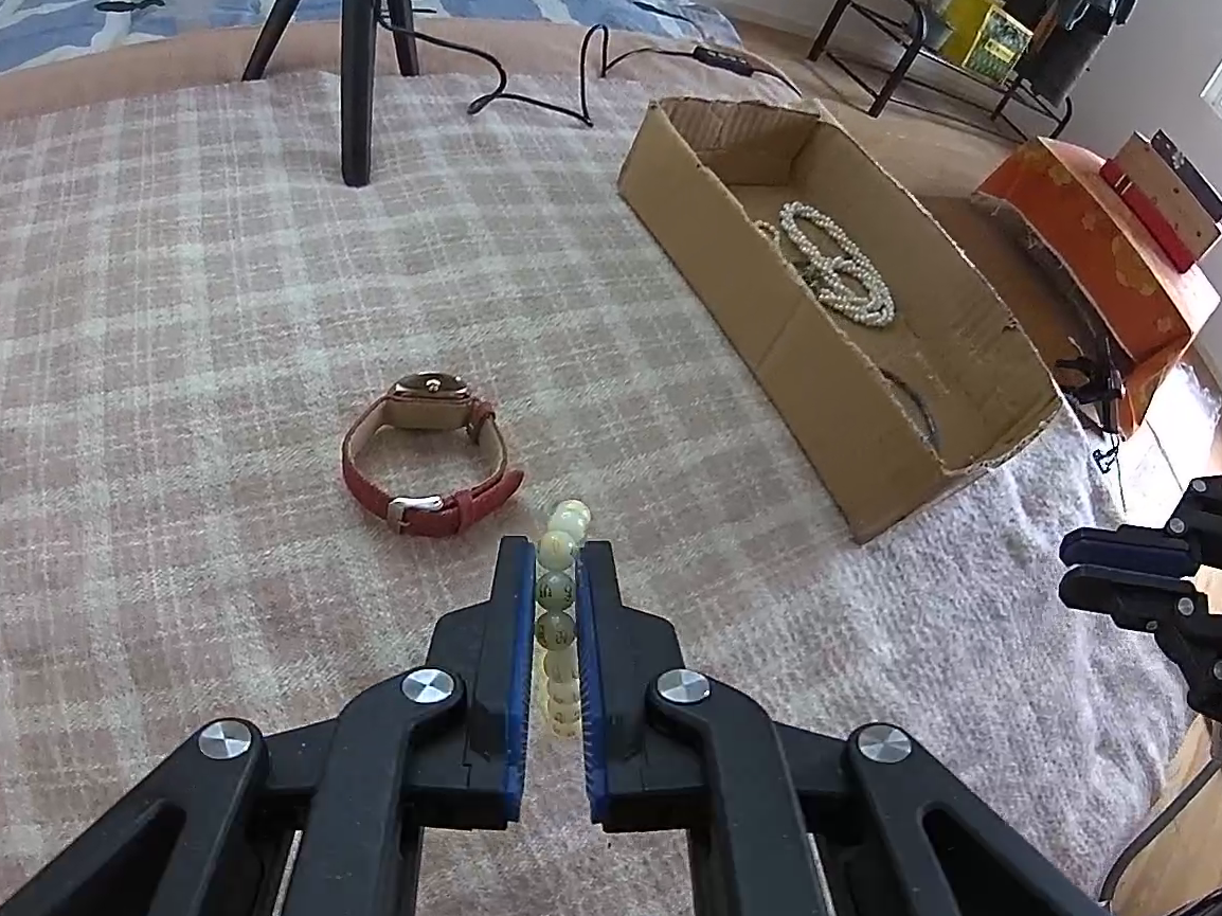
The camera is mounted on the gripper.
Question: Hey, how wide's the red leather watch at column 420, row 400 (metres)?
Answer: 0.060 metres

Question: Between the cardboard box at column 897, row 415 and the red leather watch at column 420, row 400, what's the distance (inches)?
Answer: 7.4 inches

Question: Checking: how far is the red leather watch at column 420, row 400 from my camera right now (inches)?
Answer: 9.4 inches

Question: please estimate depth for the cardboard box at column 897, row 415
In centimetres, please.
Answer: 23.9 centimetres

